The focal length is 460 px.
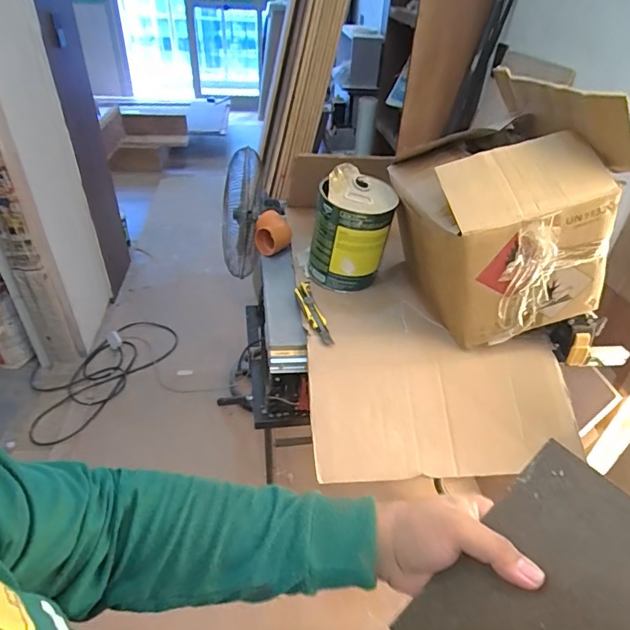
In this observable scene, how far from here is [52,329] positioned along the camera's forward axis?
186.5 cm

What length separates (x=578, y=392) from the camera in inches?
46.13

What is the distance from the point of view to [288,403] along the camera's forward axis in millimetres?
1053

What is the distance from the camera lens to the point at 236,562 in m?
0.350

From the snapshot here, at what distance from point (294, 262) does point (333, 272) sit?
0.158 m

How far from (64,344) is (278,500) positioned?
6.109ft

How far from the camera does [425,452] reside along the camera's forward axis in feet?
2.646

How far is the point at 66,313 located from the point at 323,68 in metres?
1.579

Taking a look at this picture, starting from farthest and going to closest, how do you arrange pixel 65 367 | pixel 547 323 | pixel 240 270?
1. pixel 65 367
2. pixel 240 270
3. pixel 547 323

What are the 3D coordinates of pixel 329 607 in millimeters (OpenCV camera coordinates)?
(37, 757, 1177)

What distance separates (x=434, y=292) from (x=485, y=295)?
0.105 m

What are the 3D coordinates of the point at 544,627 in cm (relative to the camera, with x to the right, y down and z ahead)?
(15.4, 20.9, 30.4)

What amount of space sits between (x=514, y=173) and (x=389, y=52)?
1437 mm

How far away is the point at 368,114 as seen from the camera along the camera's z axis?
242.9cm

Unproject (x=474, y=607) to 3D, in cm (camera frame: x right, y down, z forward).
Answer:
(11.7, 21.3, 33.2)

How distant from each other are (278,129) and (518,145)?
179.9 centimetres

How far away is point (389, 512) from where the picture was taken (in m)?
0.361

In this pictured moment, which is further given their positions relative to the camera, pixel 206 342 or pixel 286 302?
pixel 206 342

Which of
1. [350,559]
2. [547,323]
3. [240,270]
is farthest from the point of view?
[240,270]

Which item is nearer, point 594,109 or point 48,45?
point 594,109

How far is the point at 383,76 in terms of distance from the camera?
6.668 feet

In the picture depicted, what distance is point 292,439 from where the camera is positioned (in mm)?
1322
